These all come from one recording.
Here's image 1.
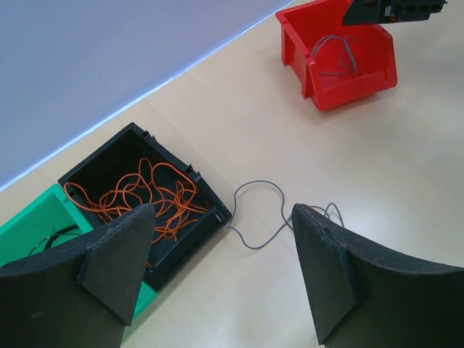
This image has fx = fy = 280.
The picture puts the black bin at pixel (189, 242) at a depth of 323 mm.
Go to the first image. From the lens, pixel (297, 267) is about 325 mm away.
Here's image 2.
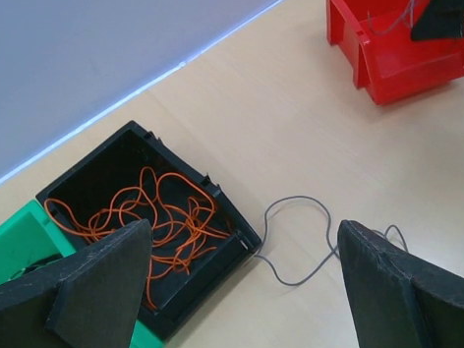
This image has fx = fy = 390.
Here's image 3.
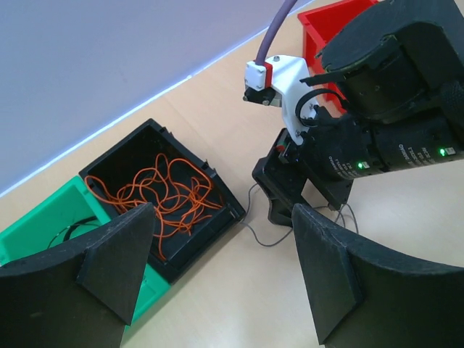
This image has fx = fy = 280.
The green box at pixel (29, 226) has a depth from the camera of 342 mm.
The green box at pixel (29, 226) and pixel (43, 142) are 180 mm apart.
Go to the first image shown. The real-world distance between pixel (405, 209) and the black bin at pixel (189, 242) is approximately 260 mm.
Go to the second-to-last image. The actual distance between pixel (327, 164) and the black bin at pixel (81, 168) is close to 251 mm.
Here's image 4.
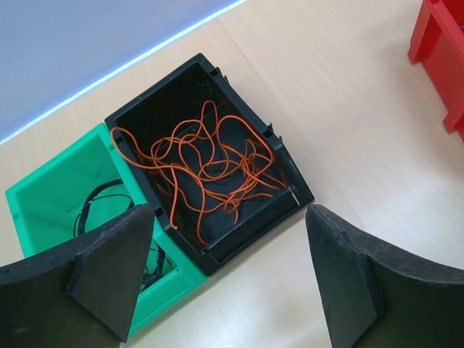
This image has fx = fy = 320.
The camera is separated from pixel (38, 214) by 328 mm.
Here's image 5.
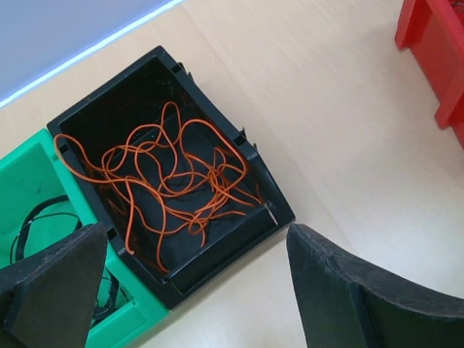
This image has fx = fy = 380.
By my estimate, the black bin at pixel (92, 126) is 329 mm from the camera.
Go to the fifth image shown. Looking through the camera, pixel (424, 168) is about 319 mm away.
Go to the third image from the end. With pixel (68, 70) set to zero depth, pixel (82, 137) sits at 82 mm.
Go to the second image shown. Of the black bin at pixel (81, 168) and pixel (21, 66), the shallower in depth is the black bin at pixel (81, 168).
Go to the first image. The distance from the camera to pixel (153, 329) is 315 mm.
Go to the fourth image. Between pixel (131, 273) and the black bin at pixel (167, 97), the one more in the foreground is pixel (131, 273).
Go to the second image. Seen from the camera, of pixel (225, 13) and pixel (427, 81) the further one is pixel (225, 13).
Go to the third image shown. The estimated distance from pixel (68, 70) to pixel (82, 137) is 123 mm.
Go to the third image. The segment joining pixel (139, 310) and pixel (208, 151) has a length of 237 mm.
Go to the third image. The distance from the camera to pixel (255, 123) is 450 mm.
